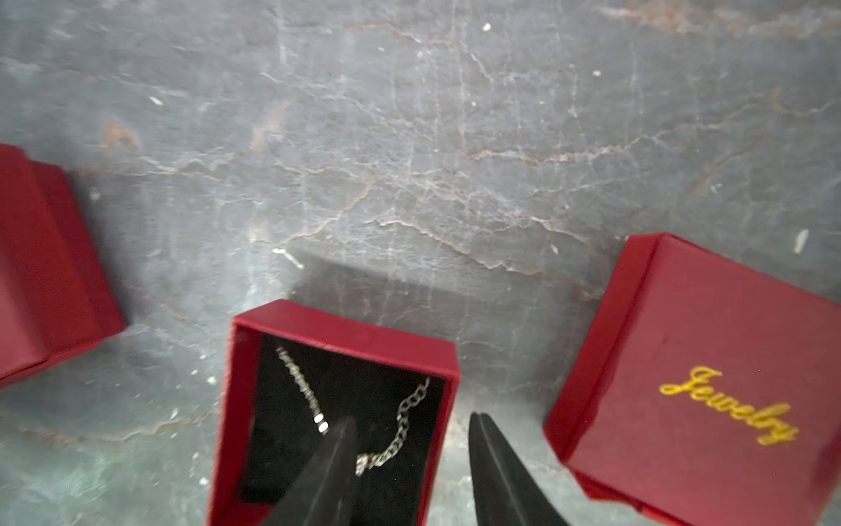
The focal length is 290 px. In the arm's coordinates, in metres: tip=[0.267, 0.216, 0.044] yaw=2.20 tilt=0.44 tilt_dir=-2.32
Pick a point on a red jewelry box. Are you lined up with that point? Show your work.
Red jewelry box: pixel (714, 446)
Where the gripper would land: (420, 388)
Error right in the image ≈ 0.101 m
Error up in the image ≈ -0.008 m
Image right, in the arm's axes = (cos(yaw), sin(yaw)) = (cos(2.20), sin(2.20)) = (-0.589, 0.808)
Image up, in the arm's axes = (-sin(yaw), cos(yaw)) = (-0.808, -0.589)
Move = error right × image right + error up × image up = 0.101 × (-0.589, 0.808) + (-0.008) × (-0.808, -0.589) = (-0.053, 0.086) m
New position = tip + move = (0.267, 0.216) + (-0.053, 0.086) = (0.214, 0.302) m
Length of the move = √((-0.053)² + 0.086²) = 0.101 m
Lined up (within 0.02 m)? 0.101 ≥ 0.02, so no
